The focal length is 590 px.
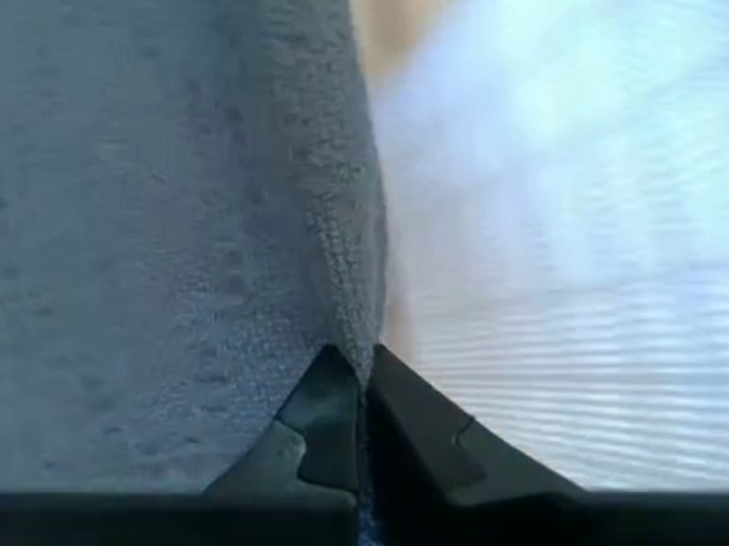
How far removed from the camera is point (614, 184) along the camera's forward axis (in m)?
0.17

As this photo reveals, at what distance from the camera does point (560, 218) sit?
187 millimetres

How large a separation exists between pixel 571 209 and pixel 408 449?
0.13 metres

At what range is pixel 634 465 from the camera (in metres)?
0.18

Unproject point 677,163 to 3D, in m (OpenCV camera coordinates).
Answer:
(0.076, -0.027, 0.153)

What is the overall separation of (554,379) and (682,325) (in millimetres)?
50

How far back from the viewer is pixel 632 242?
6.56 inches

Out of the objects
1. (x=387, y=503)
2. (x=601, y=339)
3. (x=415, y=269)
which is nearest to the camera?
(x=387, y=503)

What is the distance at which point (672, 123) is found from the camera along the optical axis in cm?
15.2

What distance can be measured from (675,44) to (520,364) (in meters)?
0.11

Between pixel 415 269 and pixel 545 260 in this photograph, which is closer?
pixel 545 260

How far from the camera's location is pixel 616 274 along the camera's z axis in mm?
172

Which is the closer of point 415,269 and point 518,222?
point 518,222

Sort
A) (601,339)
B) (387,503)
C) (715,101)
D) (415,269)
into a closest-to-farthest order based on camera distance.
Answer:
(387,503) → (715,101) → (601,339) → (415,269)

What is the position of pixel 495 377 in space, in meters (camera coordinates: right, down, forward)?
(0.048, 0.039, 0.225)

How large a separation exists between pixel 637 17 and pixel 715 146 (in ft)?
0.13

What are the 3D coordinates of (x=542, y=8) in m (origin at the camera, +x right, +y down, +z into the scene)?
(0.053, -0.079, 0.182)

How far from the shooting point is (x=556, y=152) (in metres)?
0.18

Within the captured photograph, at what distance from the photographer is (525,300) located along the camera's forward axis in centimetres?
20.5

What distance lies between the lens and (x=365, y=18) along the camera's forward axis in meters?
0.30

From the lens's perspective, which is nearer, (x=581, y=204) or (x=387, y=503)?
(x=387, y=503)

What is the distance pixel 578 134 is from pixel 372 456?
12.8 cm

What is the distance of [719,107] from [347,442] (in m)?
0.12
